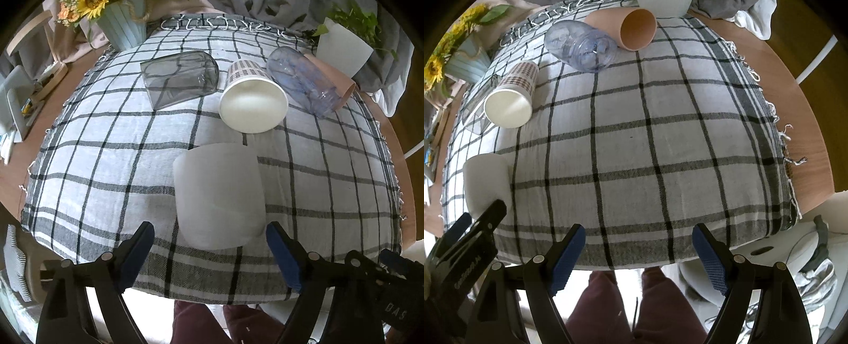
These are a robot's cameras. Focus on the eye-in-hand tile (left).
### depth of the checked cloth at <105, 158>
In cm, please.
17.3 centimeters

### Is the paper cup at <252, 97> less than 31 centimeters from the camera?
Yes

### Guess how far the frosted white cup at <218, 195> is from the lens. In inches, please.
3.9 inches

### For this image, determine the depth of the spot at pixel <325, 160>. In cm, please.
17.7 centimeters

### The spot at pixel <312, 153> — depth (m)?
0.180 meters

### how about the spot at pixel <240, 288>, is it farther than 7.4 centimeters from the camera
Yes

